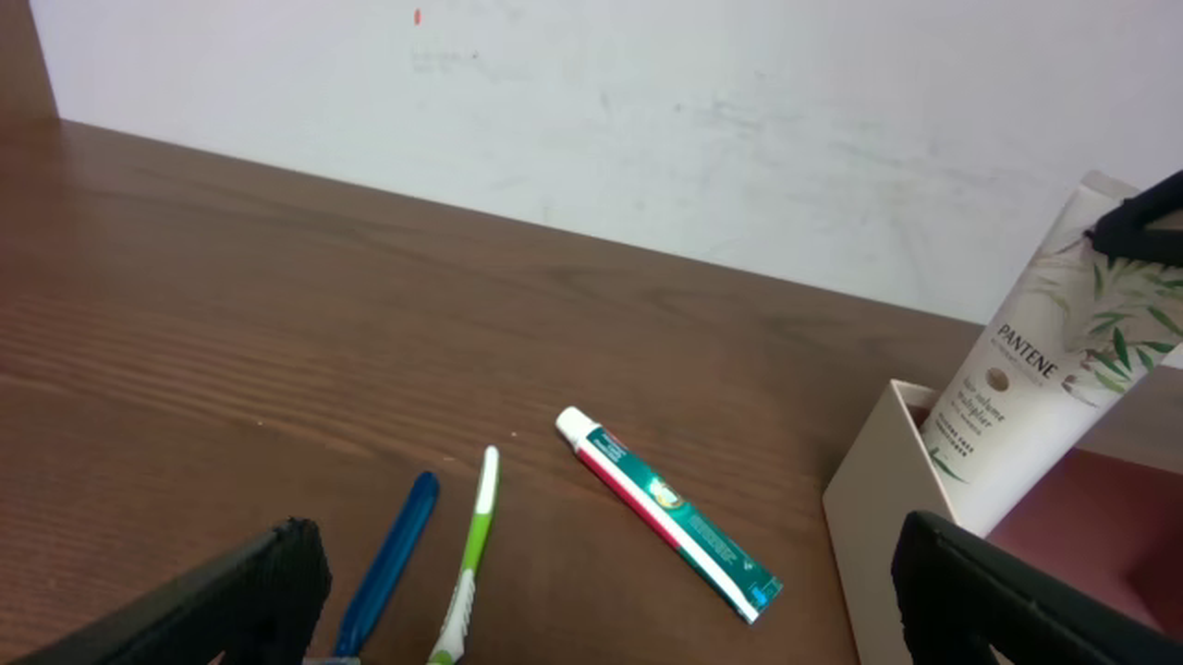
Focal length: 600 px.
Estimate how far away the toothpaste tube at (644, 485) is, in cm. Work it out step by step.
True span ≈ 14.4 cm
Edges: (566, 409), (766, 603)
Span in pixels = √((766 - 566)² + (603 - 409)²) = 279 px
Distance = focal length × true span / span in pixels = 600 × 14.4 / 279 = 31.0 cm
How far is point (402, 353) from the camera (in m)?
0.392
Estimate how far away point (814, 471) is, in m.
0.378
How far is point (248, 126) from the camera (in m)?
0.583
